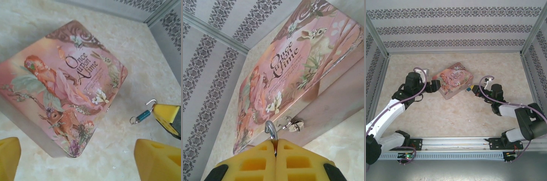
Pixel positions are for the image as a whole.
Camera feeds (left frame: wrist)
The estimated width of the pink tin seen at (56, 83) is 0.177m.
The true length of the pink tin seen at (56, 83), not its pixel size, is 0.253m.
